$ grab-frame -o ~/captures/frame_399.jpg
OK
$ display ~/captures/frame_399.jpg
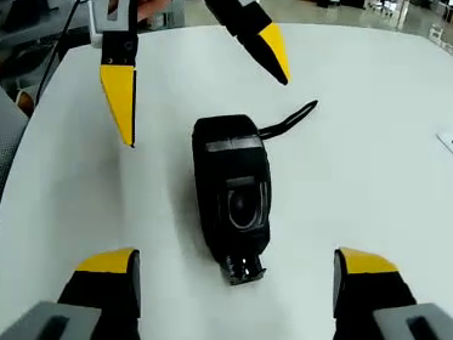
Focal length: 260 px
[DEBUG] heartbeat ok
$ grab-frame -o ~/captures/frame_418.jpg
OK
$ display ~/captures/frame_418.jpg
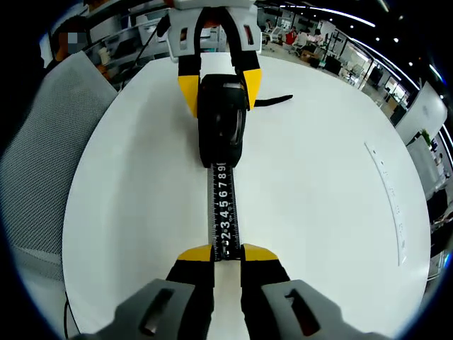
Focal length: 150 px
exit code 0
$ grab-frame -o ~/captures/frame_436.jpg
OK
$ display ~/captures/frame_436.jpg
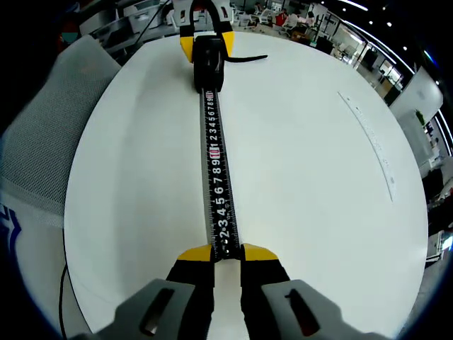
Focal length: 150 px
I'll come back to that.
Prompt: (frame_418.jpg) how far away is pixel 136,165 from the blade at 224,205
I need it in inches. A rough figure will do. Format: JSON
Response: {"estimate_in": 5}

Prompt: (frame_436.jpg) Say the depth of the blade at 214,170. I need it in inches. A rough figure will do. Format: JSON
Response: {"estimate_in": 6}

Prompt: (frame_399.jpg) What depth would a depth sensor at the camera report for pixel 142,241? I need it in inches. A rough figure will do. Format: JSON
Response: {"estimate_in": 8}

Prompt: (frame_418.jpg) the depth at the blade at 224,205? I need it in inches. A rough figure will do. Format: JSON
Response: {"estimate_in": 5}

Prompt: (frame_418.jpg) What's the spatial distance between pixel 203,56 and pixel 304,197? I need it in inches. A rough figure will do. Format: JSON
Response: {"estimate_in": 20}

